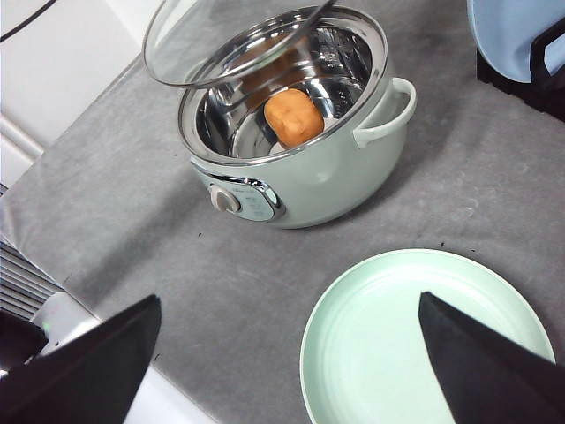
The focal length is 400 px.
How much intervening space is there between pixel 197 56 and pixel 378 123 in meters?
0.55

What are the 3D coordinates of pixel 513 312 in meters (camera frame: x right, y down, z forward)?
(0.185, 0.084, 0.333)

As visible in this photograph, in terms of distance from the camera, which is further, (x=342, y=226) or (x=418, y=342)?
(x=342, y=226)

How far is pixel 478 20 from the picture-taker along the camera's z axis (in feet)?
1.32

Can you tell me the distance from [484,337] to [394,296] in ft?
0.97

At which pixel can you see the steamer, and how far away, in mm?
(300, 169), 369 mm

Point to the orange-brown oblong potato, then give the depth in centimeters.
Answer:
(293, 117), 44.2 centimeters

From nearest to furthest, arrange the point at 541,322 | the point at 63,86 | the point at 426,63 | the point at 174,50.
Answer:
the point at 541,322, the point at 426,63, the point at 174,50, the point at 63,86

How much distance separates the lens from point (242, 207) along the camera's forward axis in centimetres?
42.2

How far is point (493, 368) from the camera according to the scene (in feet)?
0.28

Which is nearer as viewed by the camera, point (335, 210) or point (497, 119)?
point (335, 210)

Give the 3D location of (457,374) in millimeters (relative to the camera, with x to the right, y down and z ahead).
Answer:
(42, 41, 102)

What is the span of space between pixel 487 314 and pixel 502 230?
0.09 m

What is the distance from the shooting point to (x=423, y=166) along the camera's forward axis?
1.507ft

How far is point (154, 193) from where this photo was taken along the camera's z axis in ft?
2.00

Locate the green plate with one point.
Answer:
(420, 347)

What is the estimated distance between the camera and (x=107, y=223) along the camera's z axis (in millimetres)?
609

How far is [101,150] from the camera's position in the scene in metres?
0.73

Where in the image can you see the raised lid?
(231, 40)

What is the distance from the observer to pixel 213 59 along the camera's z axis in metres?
0.49

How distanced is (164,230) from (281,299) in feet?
0.71
